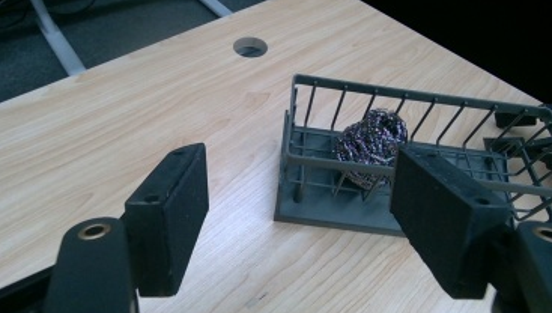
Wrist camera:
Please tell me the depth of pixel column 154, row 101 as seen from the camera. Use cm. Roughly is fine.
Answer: ~39 cm
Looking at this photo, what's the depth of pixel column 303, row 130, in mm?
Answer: ~323 mm
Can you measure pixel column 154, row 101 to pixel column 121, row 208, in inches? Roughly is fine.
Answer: ~6 in
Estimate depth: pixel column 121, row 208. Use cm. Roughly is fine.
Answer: ~30 cm
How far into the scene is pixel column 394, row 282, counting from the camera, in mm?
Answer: ~290 mm
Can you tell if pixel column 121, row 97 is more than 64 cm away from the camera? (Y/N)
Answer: N
